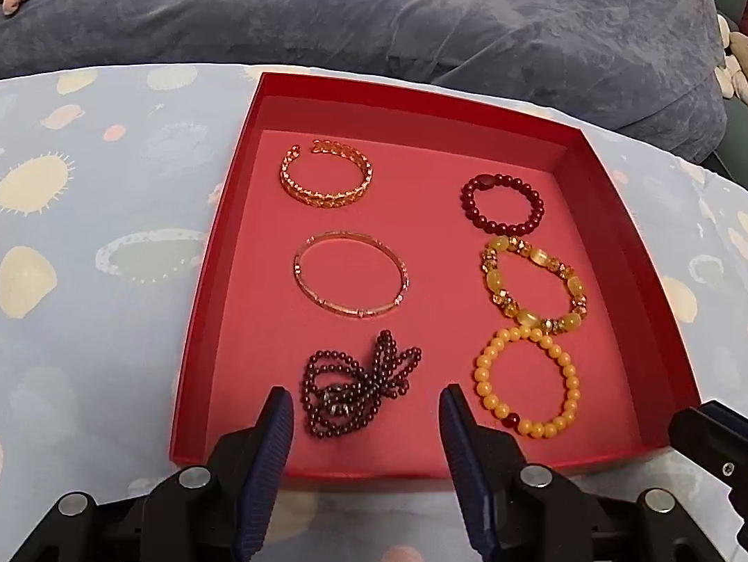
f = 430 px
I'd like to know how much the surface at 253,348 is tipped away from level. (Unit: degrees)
0
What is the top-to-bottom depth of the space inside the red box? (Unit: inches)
1.7
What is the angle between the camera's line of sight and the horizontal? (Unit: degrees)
53
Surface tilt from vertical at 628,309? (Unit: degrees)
1
